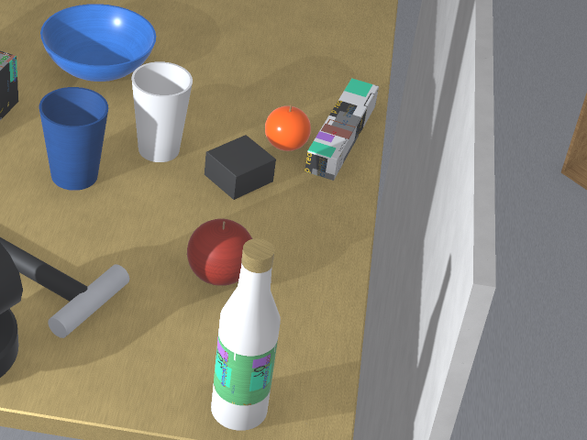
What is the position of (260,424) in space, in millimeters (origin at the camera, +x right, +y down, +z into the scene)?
(-35, 216, 1299)

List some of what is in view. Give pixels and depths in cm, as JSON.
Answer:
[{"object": "cup", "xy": [160, 110], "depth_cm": 154.4}, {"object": "bottle", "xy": [247, 343], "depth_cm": 120.3}]

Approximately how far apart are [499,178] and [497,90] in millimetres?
403

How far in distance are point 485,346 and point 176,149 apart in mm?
1297

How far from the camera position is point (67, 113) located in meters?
1.55

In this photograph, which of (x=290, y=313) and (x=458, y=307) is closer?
(x=458, y=307)

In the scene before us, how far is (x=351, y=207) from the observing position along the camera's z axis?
5.195 feet

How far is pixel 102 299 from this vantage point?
1.39 metres

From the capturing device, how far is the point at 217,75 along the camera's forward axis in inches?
69.82

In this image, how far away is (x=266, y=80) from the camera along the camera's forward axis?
177.8cm

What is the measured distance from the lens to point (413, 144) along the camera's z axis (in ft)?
6.91

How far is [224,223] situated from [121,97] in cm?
38.1

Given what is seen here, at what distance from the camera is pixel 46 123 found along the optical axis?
1.48 m

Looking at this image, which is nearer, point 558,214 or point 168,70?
point 168,70

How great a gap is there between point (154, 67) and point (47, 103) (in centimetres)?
15.1

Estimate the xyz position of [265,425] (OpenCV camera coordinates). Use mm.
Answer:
(-29, 217, 1298)

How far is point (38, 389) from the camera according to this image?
1.30m

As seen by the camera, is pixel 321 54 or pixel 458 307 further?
pixel 321 54
